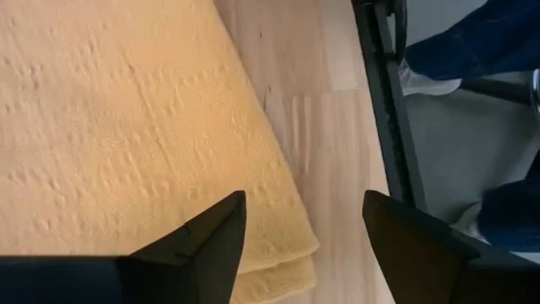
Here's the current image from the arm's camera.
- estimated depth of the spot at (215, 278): 7.0 centimeters
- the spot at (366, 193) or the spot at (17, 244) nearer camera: the spot at (366, 193)
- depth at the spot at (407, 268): 7.3 centimeters
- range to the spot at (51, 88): 16.5 centimeters
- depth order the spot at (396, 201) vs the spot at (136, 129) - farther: the spot at (136, 129)
